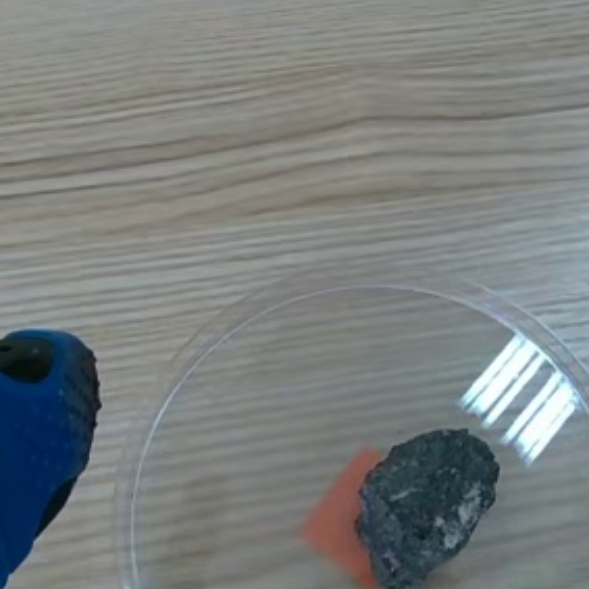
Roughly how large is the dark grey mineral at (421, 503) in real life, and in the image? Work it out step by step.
Actual span ≈ 3.0 cm
Edge pixels: (368, 557), (484, 441)
Span in pixels = √((484 − 368)² + (557 − 441)²) = 164 px
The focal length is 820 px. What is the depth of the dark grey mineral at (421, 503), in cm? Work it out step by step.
Distance = focal length × actual span ÷ span in pixels = 820 × 3.0 ÷ 164 = 15.0 cm
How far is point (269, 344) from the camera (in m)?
0.170
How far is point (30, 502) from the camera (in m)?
0.096
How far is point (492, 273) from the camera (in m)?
0.174
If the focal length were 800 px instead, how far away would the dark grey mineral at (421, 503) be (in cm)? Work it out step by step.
Distance = focal length × actual span ÷ span in pixels = 800 × 3.0 ÷ 164 = 14.6 cm
